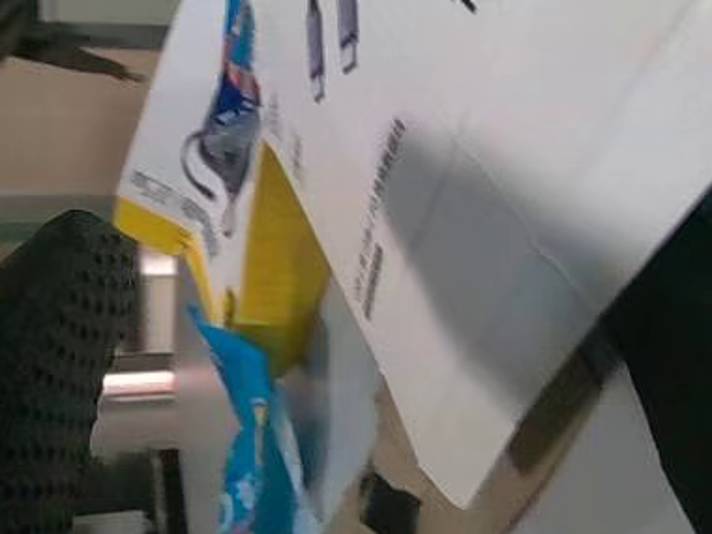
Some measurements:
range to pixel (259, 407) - 26 centimeters
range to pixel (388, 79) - 12 centimeters
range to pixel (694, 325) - 7 centimeters
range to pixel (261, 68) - 18 centimeters
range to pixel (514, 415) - 10 centimeters
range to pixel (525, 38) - 8 centimeters
